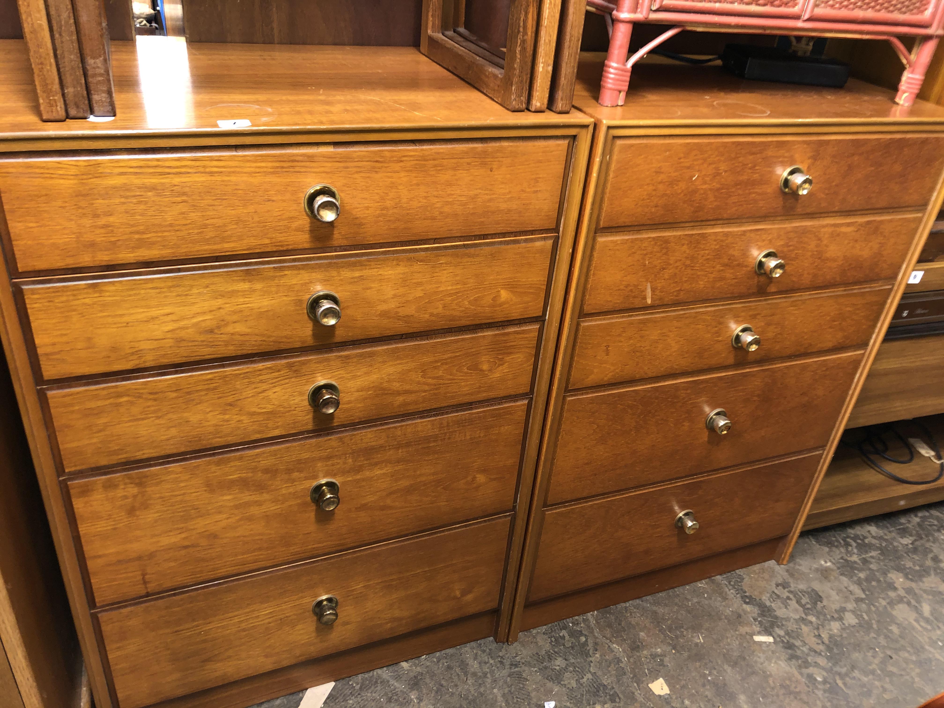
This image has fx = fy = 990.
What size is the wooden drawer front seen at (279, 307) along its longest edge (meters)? About 0.74 meters
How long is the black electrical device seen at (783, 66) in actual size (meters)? About 0.23 meters
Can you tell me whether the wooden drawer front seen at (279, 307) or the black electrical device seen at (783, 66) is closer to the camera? The wooden drawer front
